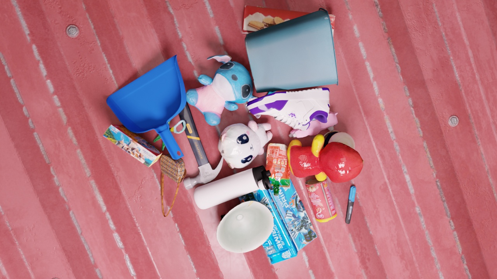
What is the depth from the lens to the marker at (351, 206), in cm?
112.5
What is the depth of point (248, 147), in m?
0.994
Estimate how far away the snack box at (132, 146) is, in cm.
98.7
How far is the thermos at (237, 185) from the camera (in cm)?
101.8
